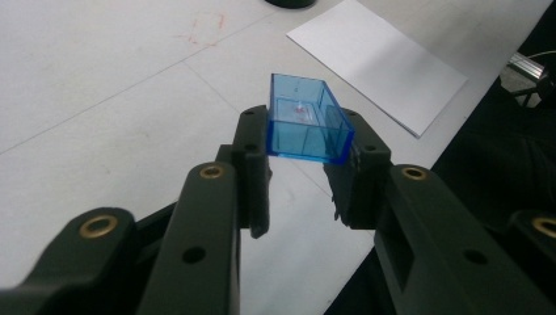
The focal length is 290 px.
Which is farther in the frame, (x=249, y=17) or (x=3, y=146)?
(x=249, y=17)

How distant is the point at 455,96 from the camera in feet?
0.86

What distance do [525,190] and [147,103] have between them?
11.50 inches

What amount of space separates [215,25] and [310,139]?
0.21 meters

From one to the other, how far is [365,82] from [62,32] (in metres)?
0.25

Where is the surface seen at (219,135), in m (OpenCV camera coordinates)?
(-0.041, -0.016, 0.202)

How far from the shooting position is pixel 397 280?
0.07m

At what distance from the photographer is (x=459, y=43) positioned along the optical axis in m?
0.30

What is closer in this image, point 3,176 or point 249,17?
point 3,176

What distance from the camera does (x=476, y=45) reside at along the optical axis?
30.8cm

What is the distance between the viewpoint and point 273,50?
0.25 meters

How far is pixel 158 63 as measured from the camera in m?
0.22

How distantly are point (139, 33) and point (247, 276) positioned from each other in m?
0.21

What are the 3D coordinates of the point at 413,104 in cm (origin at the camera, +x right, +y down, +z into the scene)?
(11.8, -4.7, 24.8)

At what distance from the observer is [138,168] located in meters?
0.18

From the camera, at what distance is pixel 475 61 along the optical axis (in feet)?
0.96

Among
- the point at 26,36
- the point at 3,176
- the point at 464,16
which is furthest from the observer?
the point at 464,16

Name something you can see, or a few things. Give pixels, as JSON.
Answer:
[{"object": "clear blue stamp cap", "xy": [306, 118]}]
